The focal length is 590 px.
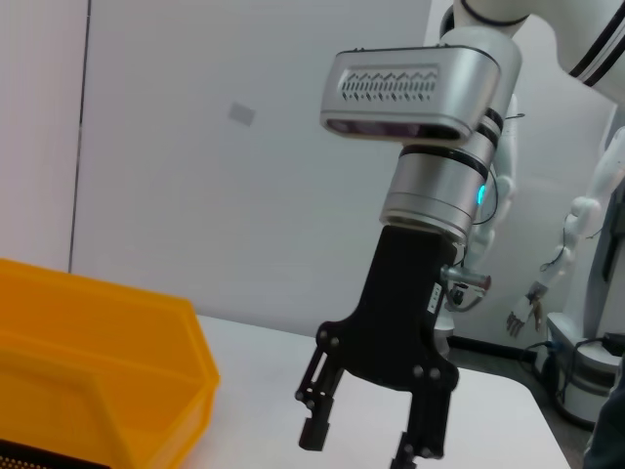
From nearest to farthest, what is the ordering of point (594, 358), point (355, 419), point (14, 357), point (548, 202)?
point (14, 357), point (355, 419), point (594, 358), point (548, 202)

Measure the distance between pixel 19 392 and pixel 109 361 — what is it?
0.416 feet

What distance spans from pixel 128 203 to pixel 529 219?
2.268 metres

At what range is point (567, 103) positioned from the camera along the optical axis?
99.52 inches

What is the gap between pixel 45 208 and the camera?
698 millimetres

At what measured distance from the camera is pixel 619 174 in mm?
2185

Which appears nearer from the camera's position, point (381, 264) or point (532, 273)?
point (381, 264)

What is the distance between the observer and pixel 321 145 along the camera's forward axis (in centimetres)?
71.8

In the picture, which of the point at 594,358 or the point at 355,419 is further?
the point at 594,358

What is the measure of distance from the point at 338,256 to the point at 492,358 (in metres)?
2.314

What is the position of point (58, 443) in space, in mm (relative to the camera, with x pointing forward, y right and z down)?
(361, -149, 124)

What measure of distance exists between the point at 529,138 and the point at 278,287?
212.4 centimetres

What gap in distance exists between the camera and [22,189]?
65.0 centimetres

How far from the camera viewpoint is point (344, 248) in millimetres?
744

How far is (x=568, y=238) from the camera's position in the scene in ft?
7.452

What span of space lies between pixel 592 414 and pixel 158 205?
2139 millimetres

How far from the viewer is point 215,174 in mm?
735

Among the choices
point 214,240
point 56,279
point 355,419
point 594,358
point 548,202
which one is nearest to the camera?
point 56,279

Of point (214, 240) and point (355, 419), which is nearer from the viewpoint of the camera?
point (355, 419)

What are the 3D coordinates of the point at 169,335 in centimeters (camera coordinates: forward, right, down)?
(47.1, -10.8, 7.8)

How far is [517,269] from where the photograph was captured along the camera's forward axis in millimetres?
2722

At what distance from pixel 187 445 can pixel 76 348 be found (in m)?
0.131

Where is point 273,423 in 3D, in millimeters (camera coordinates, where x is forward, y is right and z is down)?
(541, -29, 169)
